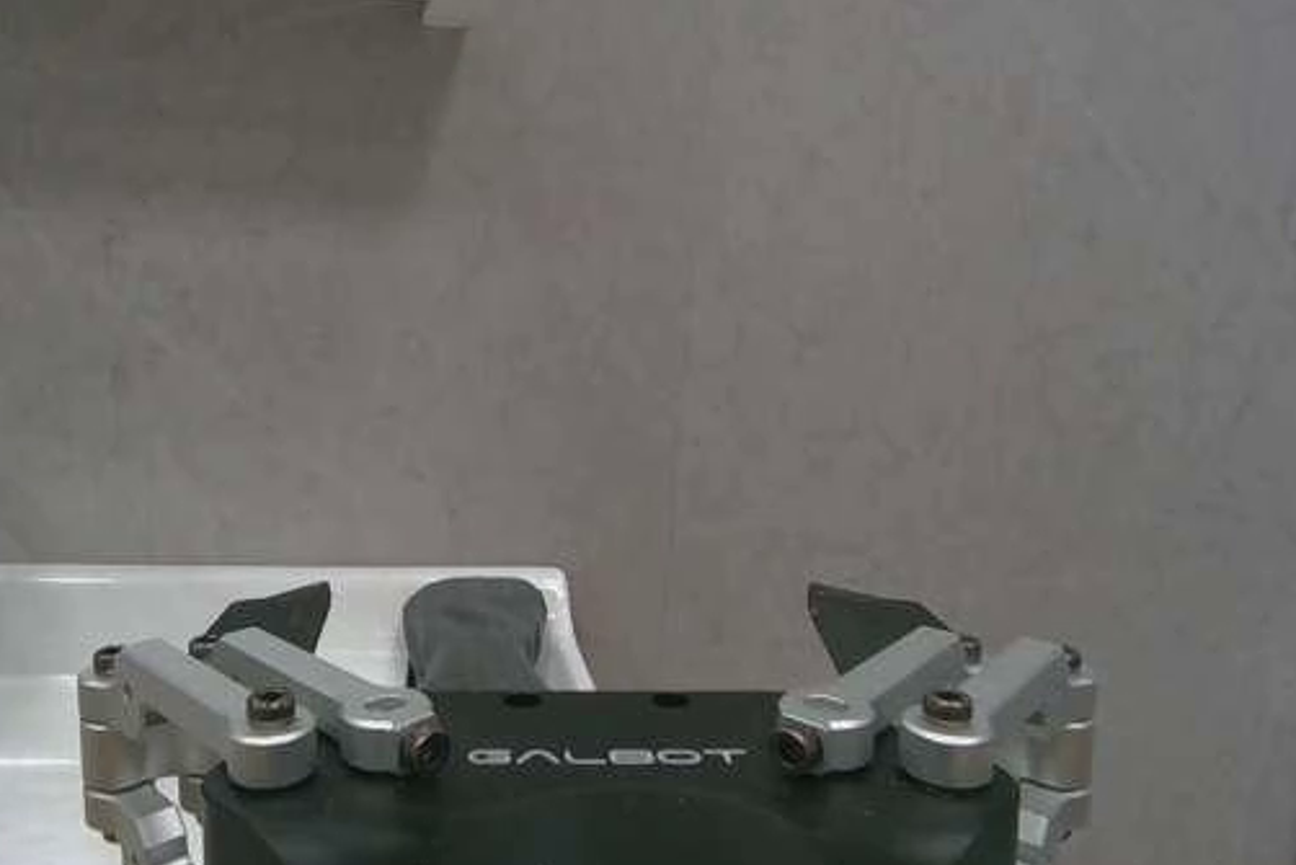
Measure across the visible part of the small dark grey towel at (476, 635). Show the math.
Real span ~ 8.3 cm
Endpoints: (406, 635), (540, 635)
Apparent span = 540 - 406 = 134 px
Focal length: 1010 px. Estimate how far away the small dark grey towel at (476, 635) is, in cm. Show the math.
Depth = focal length * real span / apparent span = 1010 * 8.3 / 134 = 62.6 cm
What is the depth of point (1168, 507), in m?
0.770
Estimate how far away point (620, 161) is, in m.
0.664
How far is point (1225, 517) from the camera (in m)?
0.778
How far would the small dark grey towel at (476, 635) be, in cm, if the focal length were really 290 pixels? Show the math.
Depth = focal length * real span / apparent span = 290 * 8.3 / 134 = 18.0 cm
